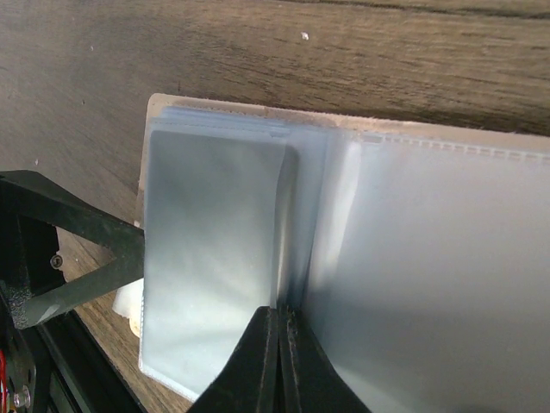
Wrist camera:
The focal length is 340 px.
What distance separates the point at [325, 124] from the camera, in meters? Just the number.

0.086

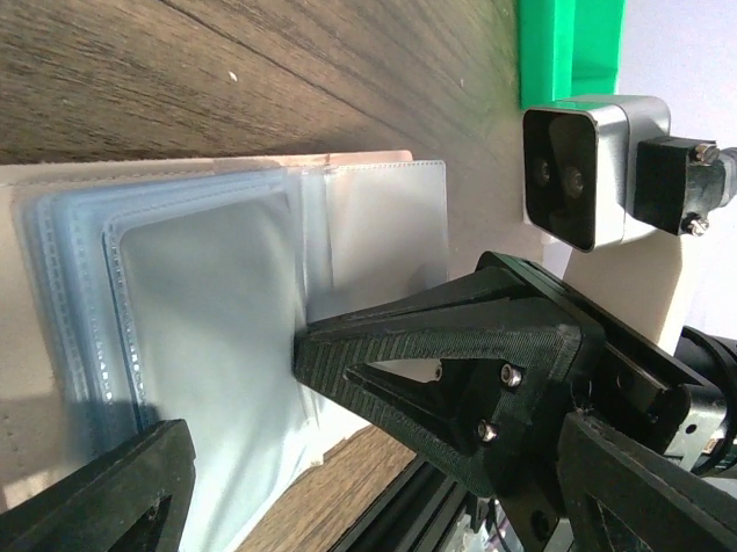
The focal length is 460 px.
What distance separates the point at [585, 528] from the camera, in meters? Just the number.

0.082

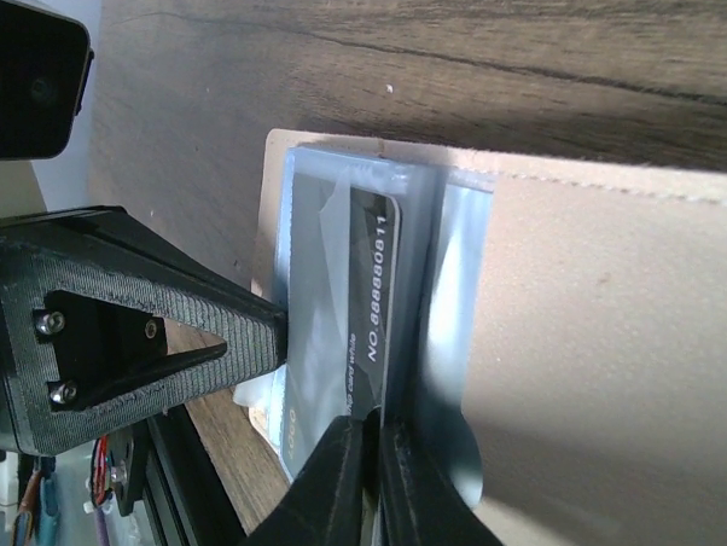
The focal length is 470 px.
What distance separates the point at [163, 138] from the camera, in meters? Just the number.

0.282

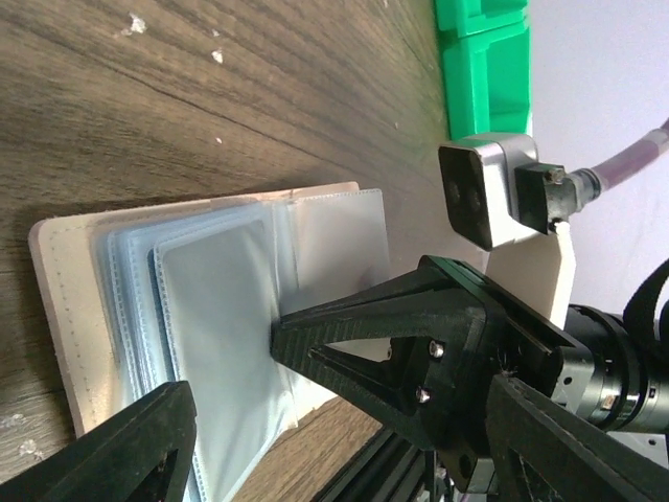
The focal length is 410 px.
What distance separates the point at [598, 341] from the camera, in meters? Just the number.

0.173

